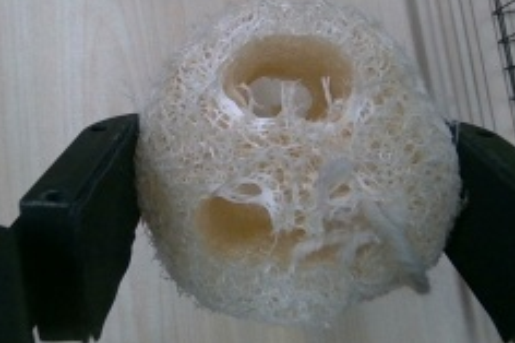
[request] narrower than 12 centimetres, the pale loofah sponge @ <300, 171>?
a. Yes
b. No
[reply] a
